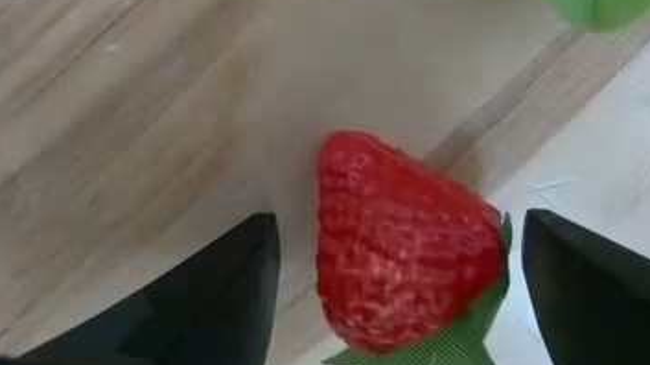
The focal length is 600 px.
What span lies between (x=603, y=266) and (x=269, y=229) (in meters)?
0.052

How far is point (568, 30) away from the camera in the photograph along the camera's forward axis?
106 mm

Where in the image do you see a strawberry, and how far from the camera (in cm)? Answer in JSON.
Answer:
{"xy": [394, 246], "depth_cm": 9.4}

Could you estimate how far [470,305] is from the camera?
9.8 centimetres

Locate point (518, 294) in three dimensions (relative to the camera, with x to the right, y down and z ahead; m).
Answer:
(0.042, 0.024, 0.129)

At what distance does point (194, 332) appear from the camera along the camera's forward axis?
68 mm

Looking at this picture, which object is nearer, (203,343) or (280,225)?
(203,343)

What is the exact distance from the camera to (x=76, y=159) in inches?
3.82

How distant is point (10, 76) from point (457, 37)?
72 millimetres

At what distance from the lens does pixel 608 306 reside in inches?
3.04

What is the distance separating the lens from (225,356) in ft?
0.259

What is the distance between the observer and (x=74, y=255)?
104 millimetres

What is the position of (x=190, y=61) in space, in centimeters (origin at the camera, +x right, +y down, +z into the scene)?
(-2.1, -1.9, 9.4)

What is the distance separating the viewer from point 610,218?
126mm

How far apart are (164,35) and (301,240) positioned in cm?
4.4

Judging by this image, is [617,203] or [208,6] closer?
[208,6]

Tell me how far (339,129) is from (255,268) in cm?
2.9
